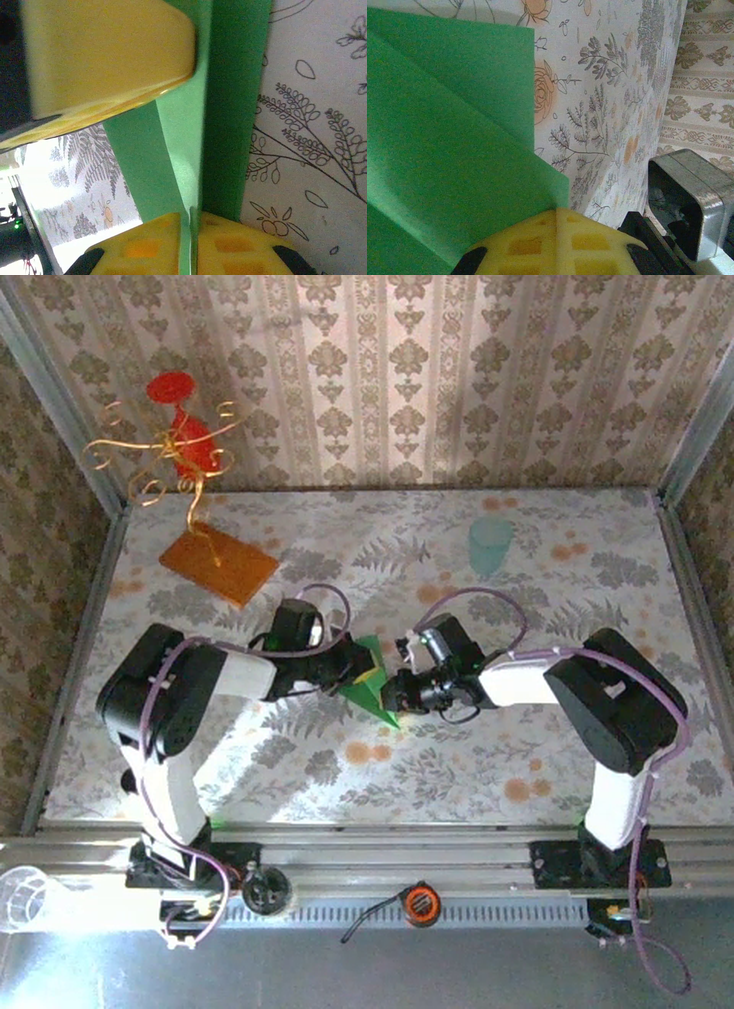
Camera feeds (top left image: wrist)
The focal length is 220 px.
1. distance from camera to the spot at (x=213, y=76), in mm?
Depth: 79 mm.
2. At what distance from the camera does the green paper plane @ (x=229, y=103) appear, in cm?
I'd estimate 7.7 cm.
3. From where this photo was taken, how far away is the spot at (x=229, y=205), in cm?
I'd say 8.4 cm.
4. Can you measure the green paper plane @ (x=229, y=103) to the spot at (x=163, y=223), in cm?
~4.8 cm
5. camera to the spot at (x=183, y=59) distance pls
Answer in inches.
It's 2.3 in away.
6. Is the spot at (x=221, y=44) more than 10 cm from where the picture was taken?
No
